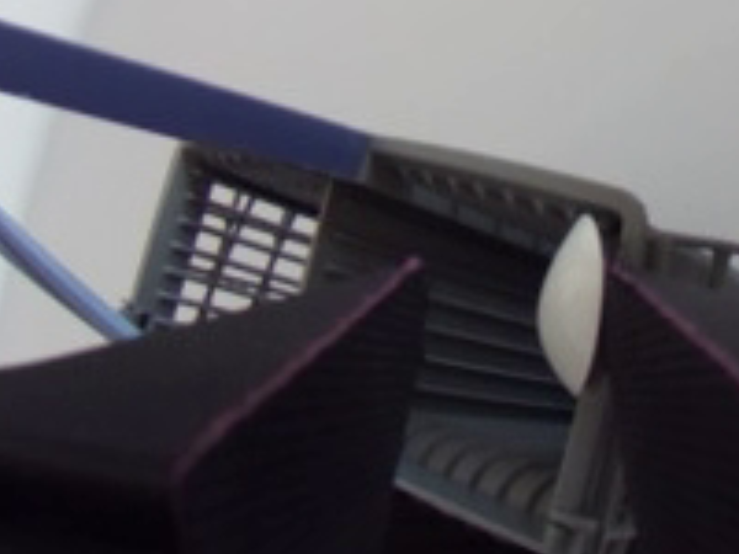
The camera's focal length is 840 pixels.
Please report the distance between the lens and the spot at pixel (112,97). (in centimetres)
13.2cm
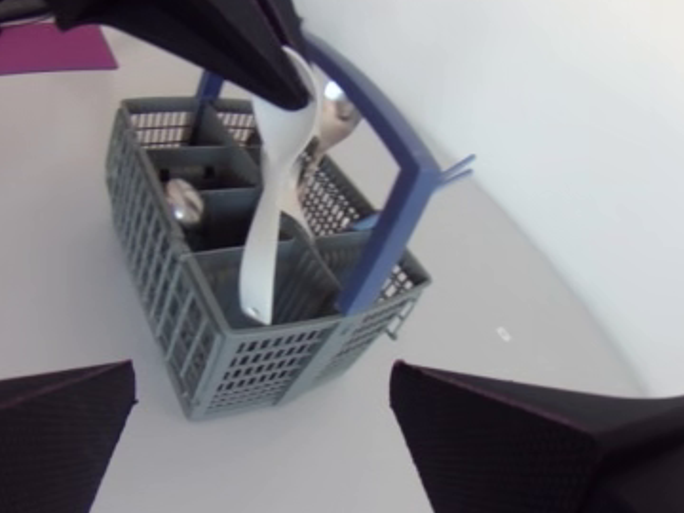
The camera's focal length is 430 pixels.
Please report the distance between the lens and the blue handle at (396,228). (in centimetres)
19.2cm
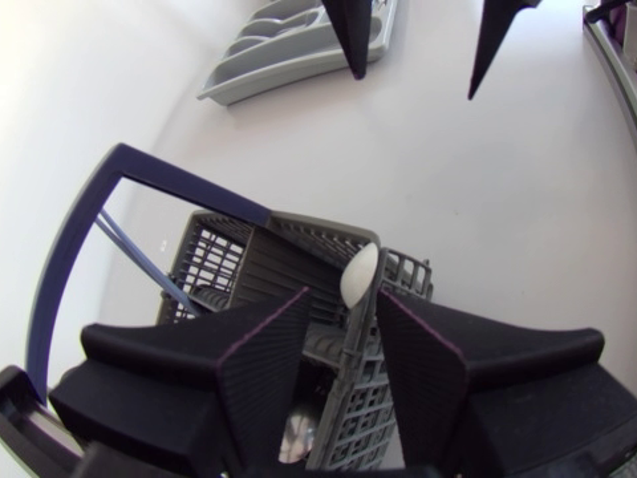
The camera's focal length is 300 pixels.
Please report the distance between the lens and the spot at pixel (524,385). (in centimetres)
3.7cm
